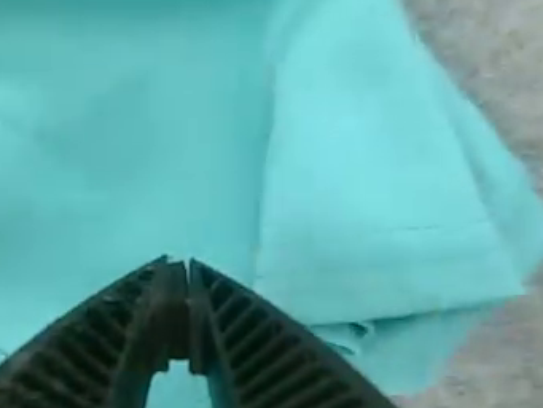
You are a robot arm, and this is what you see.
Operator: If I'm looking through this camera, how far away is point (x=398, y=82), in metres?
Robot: around 0.183 metres
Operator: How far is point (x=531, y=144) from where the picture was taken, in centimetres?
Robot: around 20.4 centimetres
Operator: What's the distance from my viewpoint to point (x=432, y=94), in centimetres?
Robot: around 18.6 centimetres
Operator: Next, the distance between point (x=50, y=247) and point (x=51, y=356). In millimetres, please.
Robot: around 99 millimetres
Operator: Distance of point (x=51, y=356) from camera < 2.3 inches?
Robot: no
